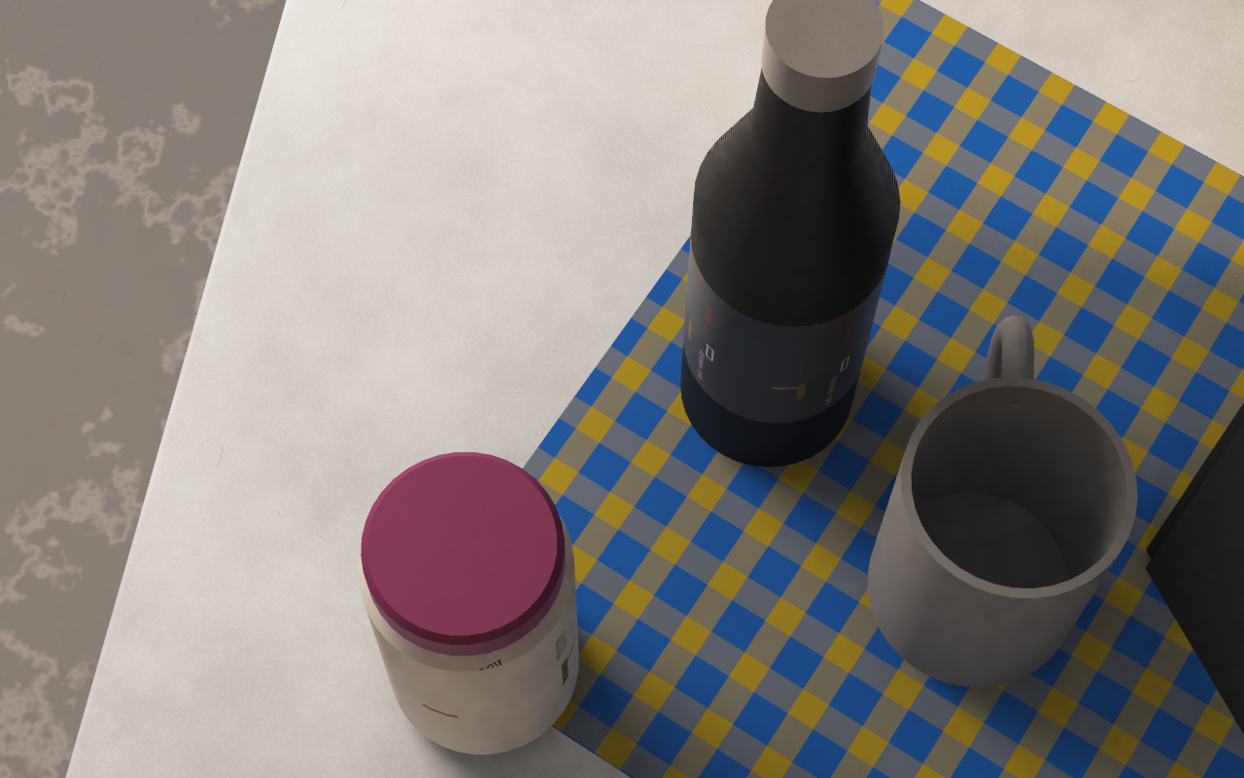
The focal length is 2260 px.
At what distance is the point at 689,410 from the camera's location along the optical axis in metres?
0.77

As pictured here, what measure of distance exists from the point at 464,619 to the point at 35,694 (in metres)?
0.96

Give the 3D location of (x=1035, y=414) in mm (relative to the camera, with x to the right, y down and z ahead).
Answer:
(127, 8, 696)

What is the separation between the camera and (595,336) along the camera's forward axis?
2.594 ft

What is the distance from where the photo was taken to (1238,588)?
691mm

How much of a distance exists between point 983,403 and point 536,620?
0.518ft

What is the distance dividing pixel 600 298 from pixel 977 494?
14.8 centimetres

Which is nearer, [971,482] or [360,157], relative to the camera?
[971,482]

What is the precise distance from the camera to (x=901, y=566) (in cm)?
69.1

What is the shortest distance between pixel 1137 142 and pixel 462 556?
0.33 m

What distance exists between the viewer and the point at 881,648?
2.449 feet

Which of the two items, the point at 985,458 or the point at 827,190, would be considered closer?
the point at 827,190

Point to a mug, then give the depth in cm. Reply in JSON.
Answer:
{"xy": [1002, 520], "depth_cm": 76.0}

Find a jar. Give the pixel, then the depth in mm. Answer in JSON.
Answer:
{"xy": [472, 601], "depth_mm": 625}

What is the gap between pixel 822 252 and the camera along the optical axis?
634 millimetres

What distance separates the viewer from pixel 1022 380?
680mm

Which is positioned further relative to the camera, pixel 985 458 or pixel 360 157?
pixel 360 157

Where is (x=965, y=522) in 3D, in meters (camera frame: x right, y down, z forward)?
(0.115, 0.045, 0.760)

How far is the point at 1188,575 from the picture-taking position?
2.378 ft
